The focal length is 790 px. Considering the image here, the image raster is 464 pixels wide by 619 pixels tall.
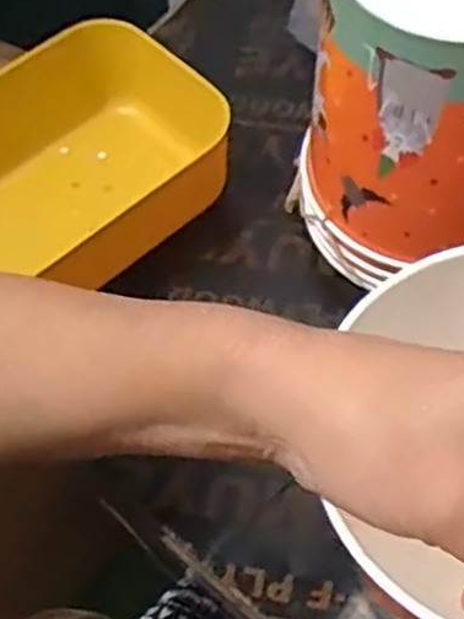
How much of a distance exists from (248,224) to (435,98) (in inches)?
6.95

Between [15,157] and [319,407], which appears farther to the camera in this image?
[15,157]

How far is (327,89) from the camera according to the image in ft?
1.384

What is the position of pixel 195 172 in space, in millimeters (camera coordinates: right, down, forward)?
(-20, -78, 484)

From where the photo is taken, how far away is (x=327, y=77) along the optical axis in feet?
1.366

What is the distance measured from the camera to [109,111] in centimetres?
57.6

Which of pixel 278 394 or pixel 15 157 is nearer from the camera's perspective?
pixel 278 394

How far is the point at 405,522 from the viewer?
0.683 feet

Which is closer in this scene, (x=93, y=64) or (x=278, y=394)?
(x=278, y=394)

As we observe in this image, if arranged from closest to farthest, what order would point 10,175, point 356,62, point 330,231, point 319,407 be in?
point 319,407 → point 356,62 → point 330,231 → point 10,175

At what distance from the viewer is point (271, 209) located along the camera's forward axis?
0.519 metres

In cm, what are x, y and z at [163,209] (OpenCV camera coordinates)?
(-3.9, -5.7, 48.6)

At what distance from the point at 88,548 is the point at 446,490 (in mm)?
807

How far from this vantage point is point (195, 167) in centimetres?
48.2

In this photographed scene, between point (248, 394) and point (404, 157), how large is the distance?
202mm

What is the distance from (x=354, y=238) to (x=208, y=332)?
22.2 centimetres

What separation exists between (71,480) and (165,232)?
0.421 meters

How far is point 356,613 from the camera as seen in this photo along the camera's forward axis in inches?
14.75

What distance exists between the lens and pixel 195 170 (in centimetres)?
48.4

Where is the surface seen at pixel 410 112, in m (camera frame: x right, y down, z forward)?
(0.082, -0.088, 0.374)

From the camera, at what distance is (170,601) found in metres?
0.617

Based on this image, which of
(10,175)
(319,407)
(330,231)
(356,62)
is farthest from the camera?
(10,175)

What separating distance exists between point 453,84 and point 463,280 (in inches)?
3.55
